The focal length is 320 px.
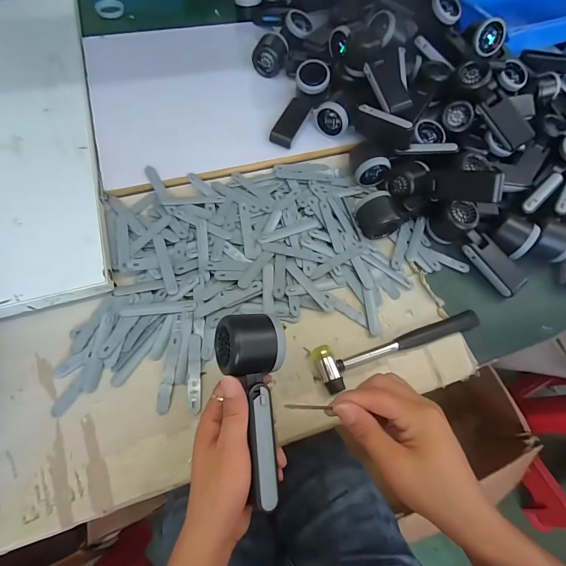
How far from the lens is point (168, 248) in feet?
1.497

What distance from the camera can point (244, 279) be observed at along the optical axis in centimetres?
44.3

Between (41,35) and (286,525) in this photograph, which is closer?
(286,525)

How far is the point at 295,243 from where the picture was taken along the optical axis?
48.1cm

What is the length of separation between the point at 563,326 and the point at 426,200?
10.44 inches

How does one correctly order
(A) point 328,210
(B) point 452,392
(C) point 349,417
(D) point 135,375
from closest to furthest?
(C) point 349,417 < (D) point 135,375 < (A) point 328,210 < (B) point 452,392

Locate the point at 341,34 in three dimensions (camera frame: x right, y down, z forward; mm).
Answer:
(105, -445, 581)

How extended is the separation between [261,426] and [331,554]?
30.3cm

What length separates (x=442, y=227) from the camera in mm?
516

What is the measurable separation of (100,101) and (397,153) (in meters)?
0.508

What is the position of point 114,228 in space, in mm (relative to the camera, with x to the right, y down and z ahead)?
(-241, -78, 465)

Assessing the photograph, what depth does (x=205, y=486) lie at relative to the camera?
0.263 meters

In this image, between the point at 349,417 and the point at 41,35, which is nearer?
the point at 349,417

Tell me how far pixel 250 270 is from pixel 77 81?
47.1 cm

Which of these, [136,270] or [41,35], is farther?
[41,35]

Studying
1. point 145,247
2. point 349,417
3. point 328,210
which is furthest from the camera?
point 328,210

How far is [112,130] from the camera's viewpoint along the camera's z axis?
543 millimetres

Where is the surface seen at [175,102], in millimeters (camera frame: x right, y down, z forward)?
(-201, -337, 607)

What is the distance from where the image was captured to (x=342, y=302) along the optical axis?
461 millimetres

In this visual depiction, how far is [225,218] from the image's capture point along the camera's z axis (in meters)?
0.484

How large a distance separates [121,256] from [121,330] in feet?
0.336

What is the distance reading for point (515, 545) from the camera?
0.250 m

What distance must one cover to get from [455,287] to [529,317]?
107mm
